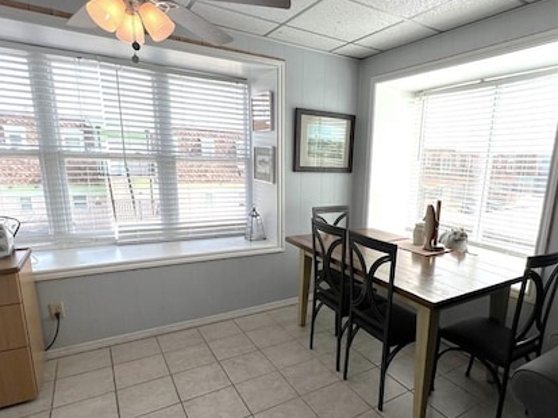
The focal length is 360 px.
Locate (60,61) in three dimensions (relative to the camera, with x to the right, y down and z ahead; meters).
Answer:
(-1.52, -1.02, 2.89)

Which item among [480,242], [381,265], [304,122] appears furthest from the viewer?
[304,122]

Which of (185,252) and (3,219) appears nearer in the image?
(3,219)

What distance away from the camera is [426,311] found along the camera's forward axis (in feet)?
5.60

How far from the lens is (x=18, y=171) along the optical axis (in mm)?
2860

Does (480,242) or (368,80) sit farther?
(368,80)

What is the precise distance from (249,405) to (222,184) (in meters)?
2.05

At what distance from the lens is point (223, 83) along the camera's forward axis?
3389 millimetres

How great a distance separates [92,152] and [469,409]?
321cm

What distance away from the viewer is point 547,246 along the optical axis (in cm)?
195

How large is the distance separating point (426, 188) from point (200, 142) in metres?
2.14

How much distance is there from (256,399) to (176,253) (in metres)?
1.39

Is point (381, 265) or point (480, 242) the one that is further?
point (480, 242)

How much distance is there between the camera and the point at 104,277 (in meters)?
2.74

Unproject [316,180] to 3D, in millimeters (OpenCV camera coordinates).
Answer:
(386, -258, 3425)

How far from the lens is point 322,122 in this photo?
3.34 m

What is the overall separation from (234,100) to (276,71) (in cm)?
54

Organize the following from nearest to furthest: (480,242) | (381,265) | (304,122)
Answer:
1. (381,265)
2. (480,242)
3. (304,122)

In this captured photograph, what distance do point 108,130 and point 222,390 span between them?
2.15m

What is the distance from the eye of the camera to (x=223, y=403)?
6.78 ft

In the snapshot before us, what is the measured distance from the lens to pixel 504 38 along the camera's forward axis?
219 cm

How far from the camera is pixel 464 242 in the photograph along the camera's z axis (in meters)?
2.44

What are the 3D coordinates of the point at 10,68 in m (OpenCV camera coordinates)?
(-1.77, -0.92, 2.78)
